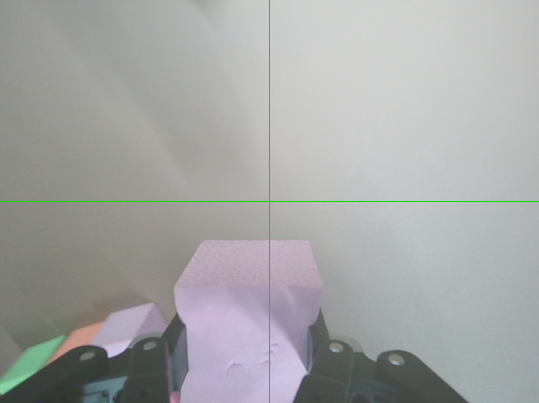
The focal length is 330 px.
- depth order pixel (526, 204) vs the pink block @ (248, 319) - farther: Pixel (526, 204).
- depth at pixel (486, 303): 364 millimetres.
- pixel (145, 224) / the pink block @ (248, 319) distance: 255 millimetres.
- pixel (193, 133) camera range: 309 millimetres.
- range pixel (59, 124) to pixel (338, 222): 291 millimetres.
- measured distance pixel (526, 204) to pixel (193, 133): 331 millimetres.
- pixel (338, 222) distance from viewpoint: 336 millimetres.
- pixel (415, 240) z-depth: 339 millimetres.
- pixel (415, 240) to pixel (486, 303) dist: 120 millimetres.
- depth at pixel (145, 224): 351 millimetres.
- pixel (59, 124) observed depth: 314 millimetres.
